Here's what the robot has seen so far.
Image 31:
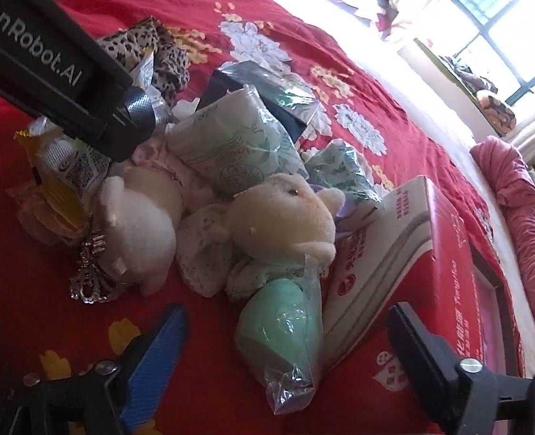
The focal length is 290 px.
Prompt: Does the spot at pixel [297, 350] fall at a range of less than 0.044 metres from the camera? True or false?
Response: False.

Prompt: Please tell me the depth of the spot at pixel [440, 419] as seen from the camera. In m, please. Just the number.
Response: 0.055

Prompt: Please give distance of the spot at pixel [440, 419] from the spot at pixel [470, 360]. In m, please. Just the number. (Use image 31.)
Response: 0.020

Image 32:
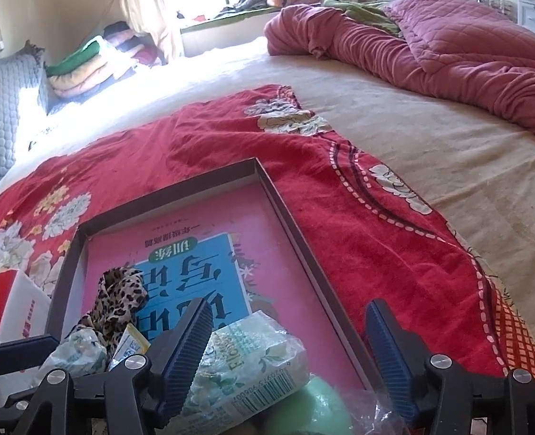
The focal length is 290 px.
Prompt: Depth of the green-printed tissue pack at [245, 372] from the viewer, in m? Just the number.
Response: 0.102

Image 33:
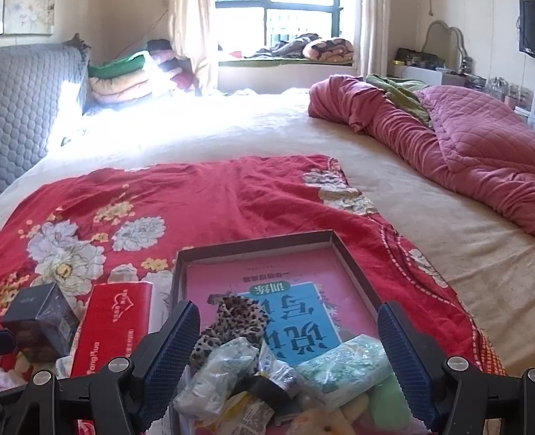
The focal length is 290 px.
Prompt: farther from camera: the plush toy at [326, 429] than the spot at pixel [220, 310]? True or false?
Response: False.

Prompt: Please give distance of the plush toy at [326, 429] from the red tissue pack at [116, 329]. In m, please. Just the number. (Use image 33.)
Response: 0.186

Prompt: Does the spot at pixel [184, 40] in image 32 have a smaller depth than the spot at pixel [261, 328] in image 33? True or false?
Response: False.

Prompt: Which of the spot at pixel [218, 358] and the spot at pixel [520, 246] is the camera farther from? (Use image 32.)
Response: spot at pixel [520, 246]

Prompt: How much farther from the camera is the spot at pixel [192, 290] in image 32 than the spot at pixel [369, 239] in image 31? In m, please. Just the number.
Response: 0.056

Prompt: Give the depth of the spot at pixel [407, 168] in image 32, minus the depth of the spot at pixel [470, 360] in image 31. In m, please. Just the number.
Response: 0.226

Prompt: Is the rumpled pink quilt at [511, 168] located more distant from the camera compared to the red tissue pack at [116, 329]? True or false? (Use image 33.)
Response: True.

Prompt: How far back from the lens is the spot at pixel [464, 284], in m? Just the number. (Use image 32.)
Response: 0.163

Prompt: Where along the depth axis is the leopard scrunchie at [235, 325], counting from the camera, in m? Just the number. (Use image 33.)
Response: 0.285

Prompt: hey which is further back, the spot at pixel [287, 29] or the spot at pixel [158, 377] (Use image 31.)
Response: spot at pixel [287, 29]

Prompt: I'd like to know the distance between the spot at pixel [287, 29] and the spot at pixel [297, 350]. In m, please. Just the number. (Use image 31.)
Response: 0.581

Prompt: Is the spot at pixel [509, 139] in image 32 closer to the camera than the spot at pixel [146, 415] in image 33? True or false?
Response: False.

